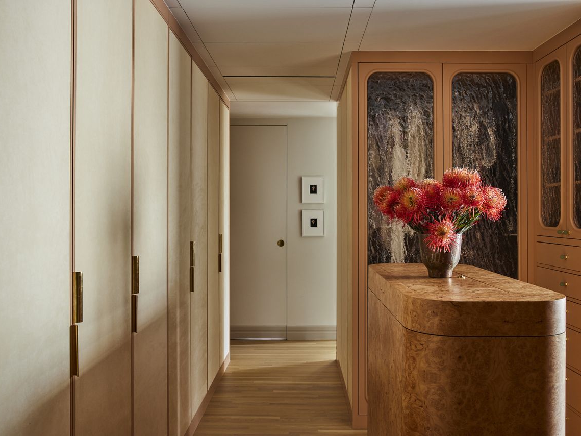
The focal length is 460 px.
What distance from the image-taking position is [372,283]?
2.09 m

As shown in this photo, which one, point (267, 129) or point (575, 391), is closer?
point (575, 391)

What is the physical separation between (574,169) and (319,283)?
10.1ft

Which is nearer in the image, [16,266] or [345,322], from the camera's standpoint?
[16,266]

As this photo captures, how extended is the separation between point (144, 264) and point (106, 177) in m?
0.52

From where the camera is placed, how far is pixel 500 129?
3.07 meters

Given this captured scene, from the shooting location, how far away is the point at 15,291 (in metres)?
1.11

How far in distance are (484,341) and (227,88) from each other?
325cm

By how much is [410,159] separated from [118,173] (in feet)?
6.46

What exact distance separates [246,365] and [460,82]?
3.01m

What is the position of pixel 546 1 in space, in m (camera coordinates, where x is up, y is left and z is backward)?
(1.11, -1.31, -2.35)

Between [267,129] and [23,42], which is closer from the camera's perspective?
[23,42]

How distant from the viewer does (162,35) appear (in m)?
2.32

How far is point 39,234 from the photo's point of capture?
1.21 meters

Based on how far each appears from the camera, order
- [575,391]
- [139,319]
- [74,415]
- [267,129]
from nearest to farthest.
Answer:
[74,415]
[139,319]
[575,391]
[267,129]

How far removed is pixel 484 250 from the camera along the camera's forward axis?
3.10 meters

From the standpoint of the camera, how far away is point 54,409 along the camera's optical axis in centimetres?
128

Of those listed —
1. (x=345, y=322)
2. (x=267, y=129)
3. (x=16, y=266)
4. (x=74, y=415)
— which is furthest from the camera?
(x=267, y=129)

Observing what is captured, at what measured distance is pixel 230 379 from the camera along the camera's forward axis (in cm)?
394

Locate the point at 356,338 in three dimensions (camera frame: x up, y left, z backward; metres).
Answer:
(-0.80, -0.44, -3.07)

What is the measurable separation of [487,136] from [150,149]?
2.19m

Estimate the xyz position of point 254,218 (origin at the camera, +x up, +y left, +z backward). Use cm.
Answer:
(0, 41, -526)

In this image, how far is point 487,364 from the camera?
136 centimetres
